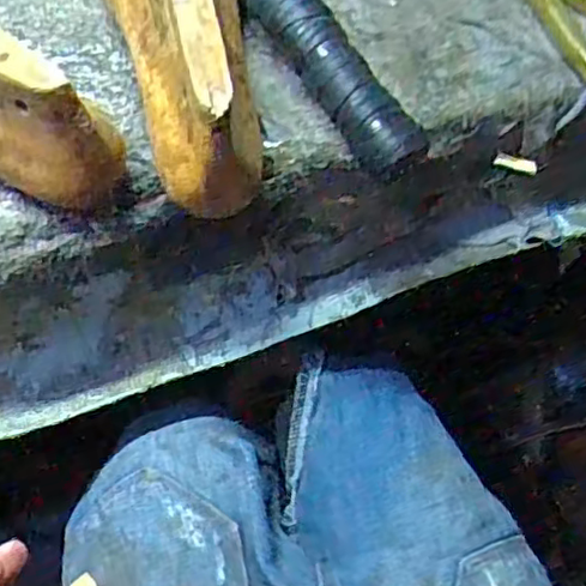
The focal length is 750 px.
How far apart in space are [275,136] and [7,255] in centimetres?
15.8

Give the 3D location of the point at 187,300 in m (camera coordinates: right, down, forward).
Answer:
(-0.068, 0.005, 0.480)

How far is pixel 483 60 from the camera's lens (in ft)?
1.480

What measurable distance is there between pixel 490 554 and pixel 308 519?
12.0 cm

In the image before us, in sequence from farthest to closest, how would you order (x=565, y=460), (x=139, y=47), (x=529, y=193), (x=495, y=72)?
(x=565, y=460) > (x=529, y=193) > (x=495, y=72) > (x=139, y=47)

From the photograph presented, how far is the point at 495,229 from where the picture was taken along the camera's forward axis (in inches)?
19.97

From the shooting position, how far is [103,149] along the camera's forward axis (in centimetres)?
36.7

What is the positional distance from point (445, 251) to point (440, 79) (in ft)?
0.370

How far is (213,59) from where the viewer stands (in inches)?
13.68

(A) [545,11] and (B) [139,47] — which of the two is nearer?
(B) [139,47]

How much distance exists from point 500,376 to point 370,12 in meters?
0.730

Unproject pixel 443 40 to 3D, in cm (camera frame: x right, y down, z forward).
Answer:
(8.8, -14.8, 46.1)

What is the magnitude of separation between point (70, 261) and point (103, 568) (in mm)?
193

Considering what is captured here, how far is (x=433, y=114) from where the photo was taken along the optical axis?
43.8cm

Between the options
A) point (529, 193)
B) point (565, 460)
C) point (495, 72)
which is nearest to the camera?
point (495, 72)

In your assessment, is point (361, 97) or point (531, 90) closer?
point (361, 97)

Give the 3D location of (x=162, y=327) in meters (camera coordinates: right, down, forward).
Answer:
(-0.085, 0.023, 0.485)

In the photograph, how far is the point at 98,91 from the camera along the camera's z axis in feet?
1.420

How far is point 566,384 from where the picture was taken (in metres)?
1.015

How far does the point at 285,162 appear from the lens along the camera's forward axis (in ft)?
1.375

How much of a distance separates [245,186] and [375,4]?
0.166m

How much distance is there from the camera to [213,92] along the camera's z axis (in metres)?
0.338

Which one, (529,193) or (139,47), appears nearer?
(139,47)
